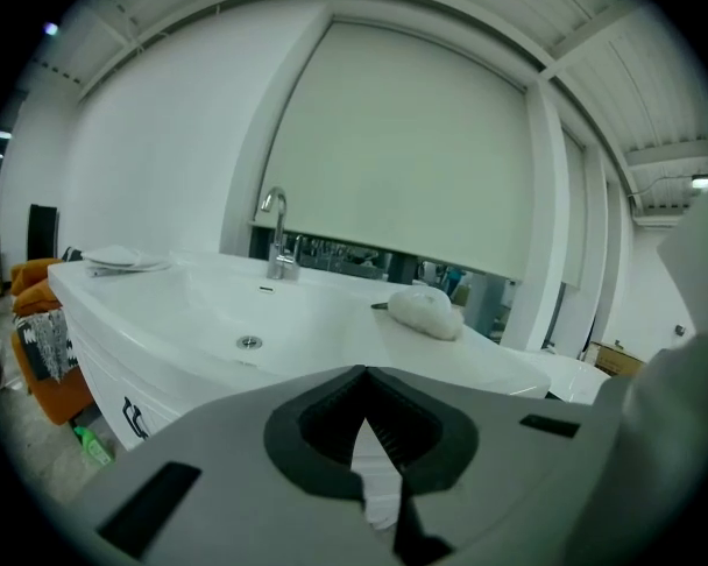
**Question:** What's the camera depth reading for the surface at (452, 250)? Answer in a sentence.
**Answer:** The surface at (452, 250) appears at a camera distance of 78.2 centimetres.

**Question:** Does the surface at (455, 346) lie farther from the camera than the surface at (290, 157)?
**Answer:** no

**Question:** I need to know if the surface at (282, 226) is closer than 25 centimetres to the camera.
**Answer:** no

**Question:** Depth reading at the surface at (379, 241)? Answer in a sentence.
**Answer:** The estimated depth of the surface at (379, 241) from the camera is 76.1 centimetres.

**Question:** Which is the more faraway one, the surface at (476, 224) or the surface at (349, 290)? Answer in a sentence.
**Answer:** Out of the surface at (476, 224) and the surface at (349, 290), the one further from the camera is the surface at (476, 224).

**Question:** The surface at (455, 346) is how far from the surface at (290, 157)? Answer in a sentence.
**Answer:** Taking depth into account, the surface at (290, 157) and the surface at (455, 346) are 92.3 centimetres apart.

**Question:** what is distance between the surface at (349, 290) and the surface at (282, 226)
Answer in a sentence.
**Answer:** The surface at (349, 290) and the surface at (282, 226) are 28.9 centimetres apart.

